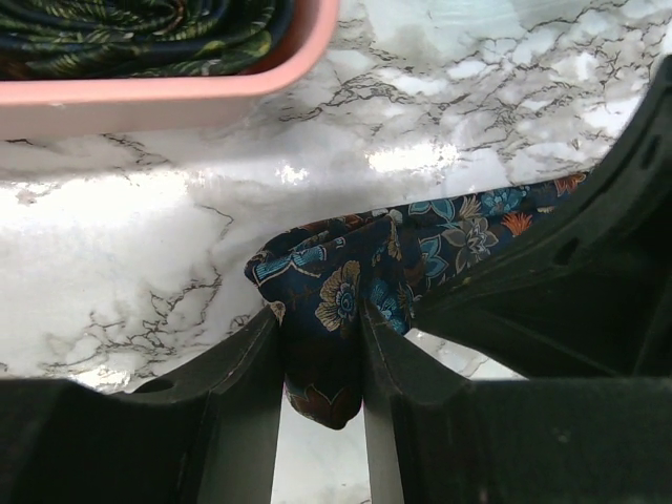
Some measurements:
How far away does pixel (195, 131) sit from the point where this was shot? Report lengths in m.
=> Close to 0.178 metres.
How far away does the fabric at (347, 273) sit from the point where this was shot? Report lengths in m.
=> Close to 0.127 metres.
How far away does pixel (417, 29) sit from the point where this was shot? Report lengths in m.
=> Close to 0.207 metres.
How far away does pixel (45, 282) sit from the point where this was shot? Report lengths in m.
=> Close to 0.165 metres.
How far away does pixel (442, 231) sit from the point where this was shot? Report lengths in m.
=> Close to 0.206 metres.
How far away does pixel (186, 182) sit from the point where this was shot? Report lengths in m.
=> Close to 0.178 metres.
